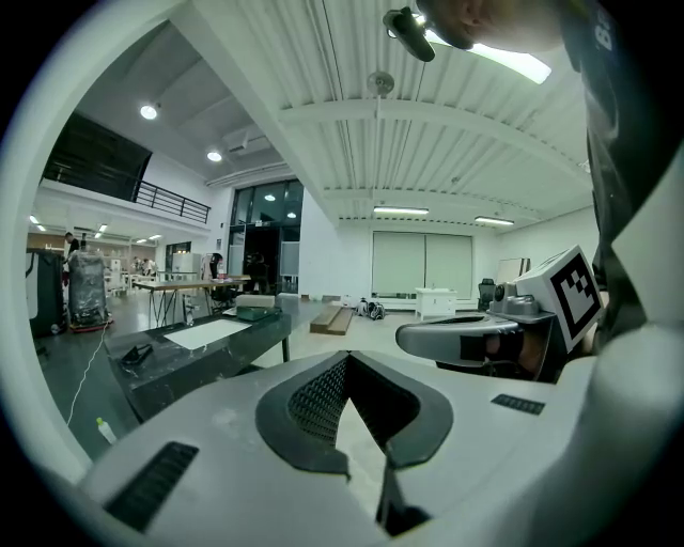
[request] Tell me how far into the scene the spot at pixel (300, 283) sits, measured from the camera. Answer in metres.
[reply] 5.16 m
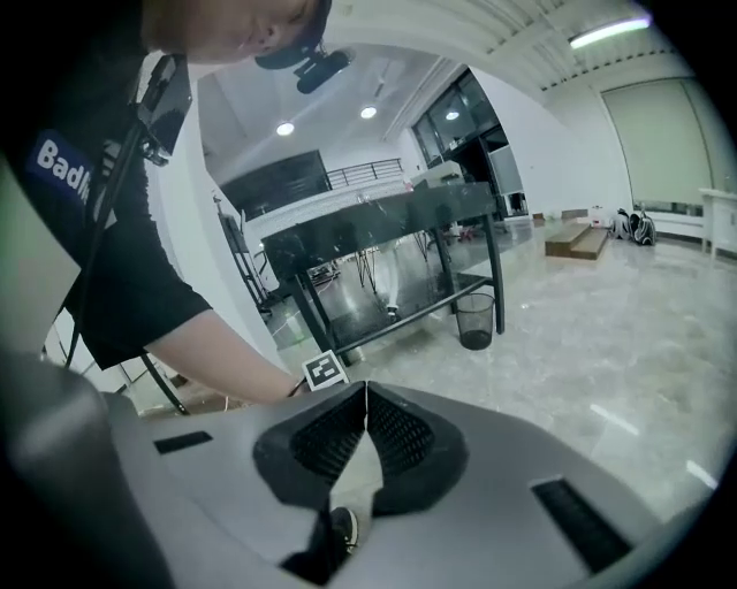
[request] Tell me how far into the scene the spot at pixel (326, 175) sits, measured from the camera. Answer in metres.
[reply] 5.22 m
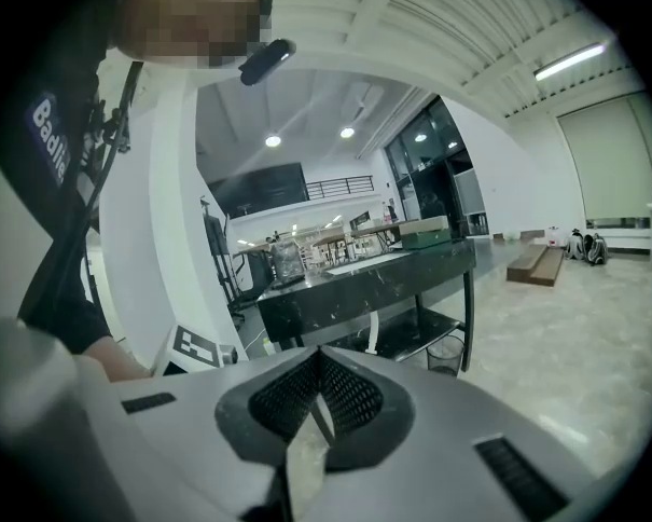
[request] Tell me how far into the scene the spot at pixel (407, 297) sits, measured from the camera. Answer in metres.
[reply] 0.57 m
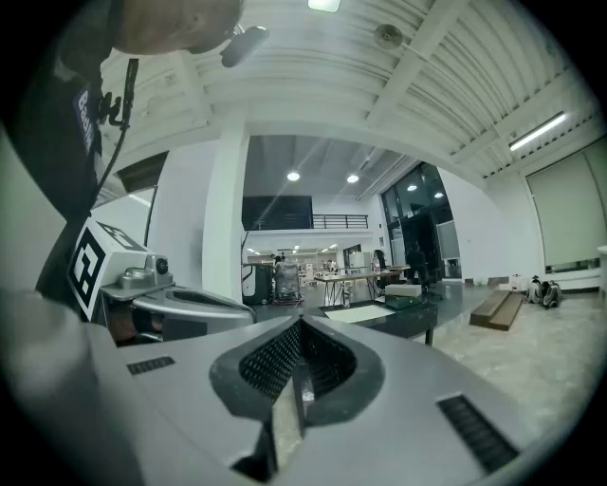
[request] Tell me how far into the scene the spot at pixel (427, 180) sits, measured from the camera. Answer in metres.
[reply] 4.12 m
